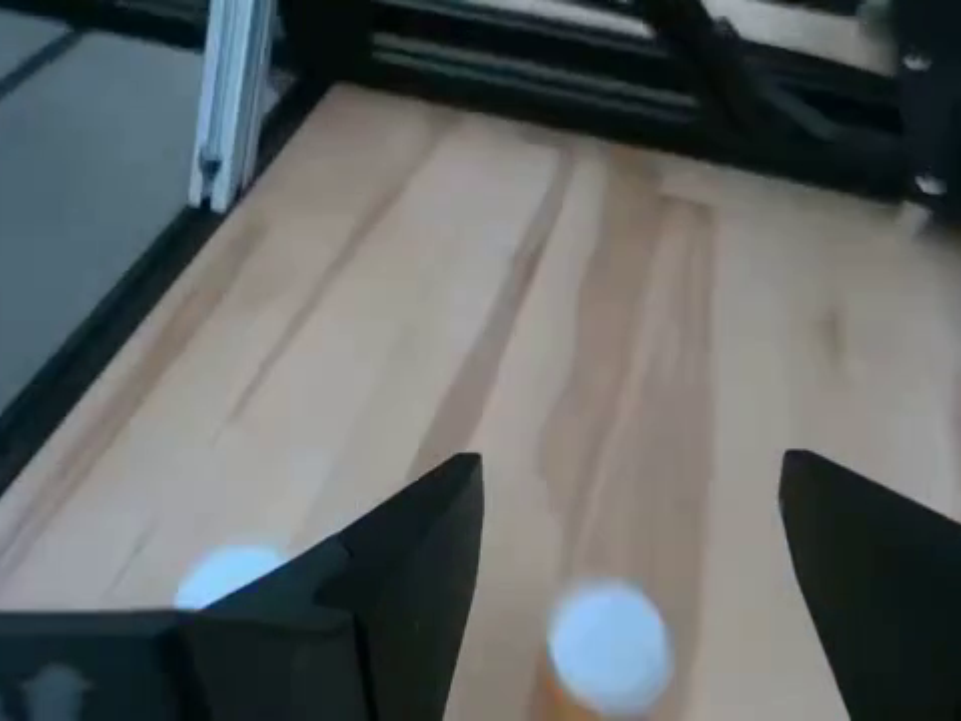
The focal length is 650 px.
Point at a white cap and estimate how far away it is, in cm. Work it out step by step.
Position in the image: (611, 643)
Edge pixels: (549, 647), (669, 647)
Apparent span = 669 - 549 = 120 px
Real span: about 2.8 cm
Depth = focal length * real span / apparent span = 650 * 2.8 / 120 = 15.2 cm
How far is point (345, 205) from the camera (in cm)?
30.5
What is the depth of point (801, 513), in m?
0.095
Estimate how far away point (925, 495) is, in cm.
24.3
